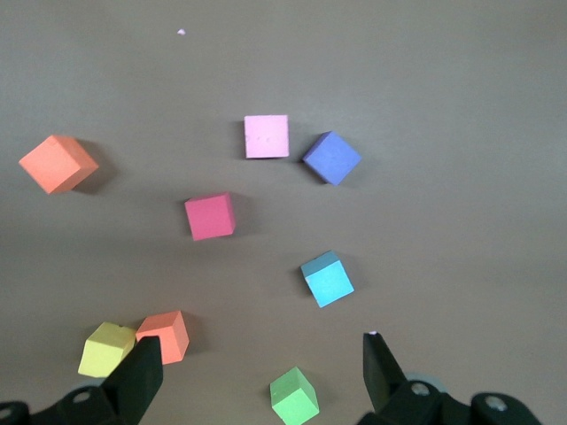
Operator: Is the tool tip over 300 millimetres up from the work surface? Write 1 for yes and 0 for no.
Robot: 1
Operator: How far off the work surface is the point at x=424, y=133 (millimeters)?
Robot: 0
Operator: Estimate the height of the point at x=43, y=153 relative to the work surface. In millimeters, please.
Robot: 57
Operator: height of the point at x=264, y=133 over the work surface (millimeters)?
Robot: 57
